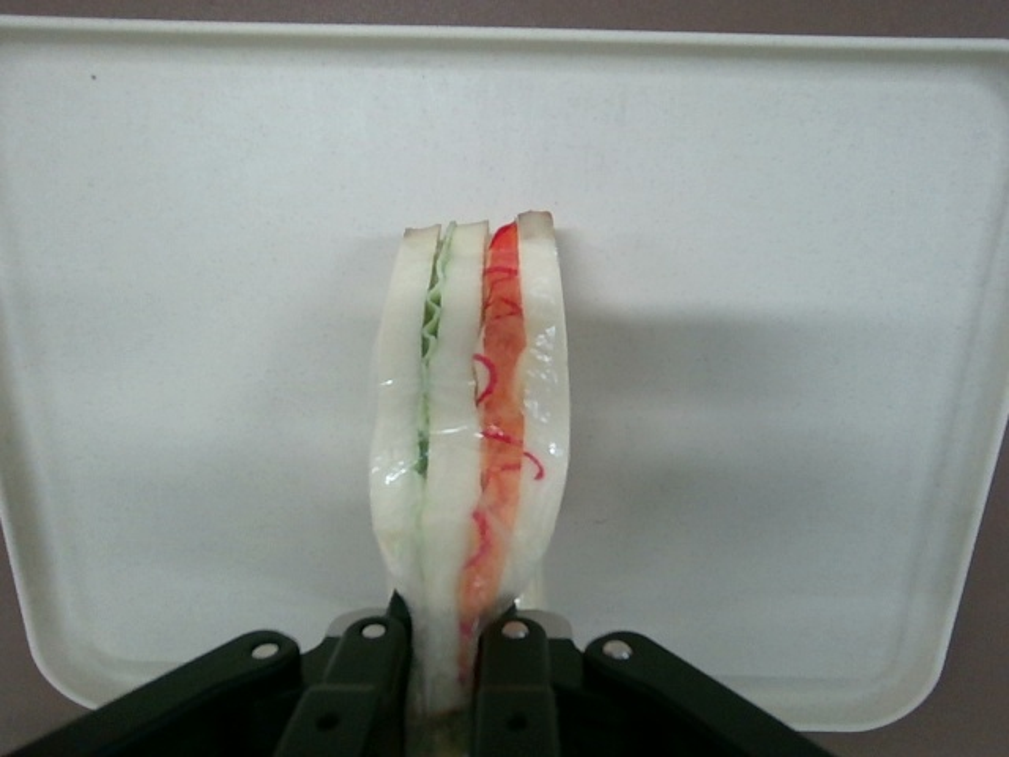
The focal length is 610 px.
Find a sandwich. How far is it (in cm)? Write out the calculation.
Pixel: (473, 450)
Edges: (369, 484), (565, 484)
Size in the image = 565 - 369 = 196 px
Real size ~ 4.2 cm
Depth = focal length * real size / size in the image = 610 * 4.2 / 196 = 13.1 cm
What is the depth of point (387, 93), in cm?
20.3
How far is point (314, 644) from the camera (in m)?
0.263
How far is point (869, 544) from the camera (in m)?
0.247
